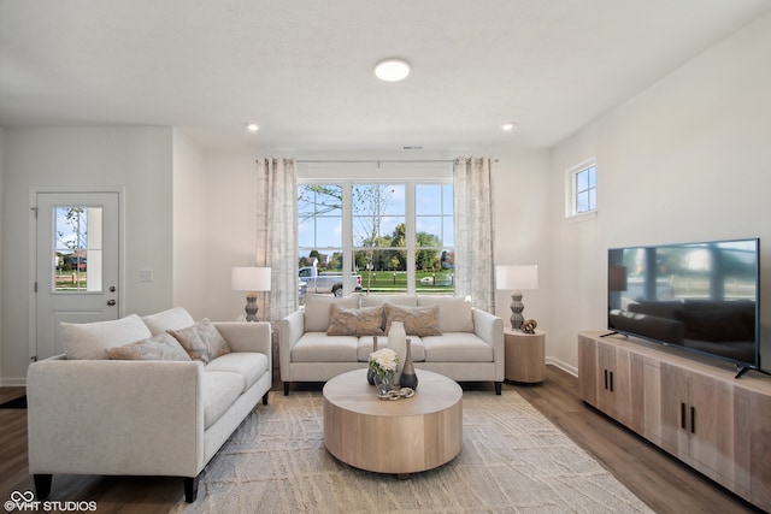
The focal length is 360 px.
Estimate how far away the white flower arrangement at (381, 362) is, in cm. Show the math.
Edge pixels: (368, 361), (398, 361)
Actual span ≈ 18.7 cm
Span in pixels = 398 − 368 = 30 px
Distance from the camera = focal length × actual span ÷ span in pixels = 360 × 18.7 ÷ 30 = 224.4 cm
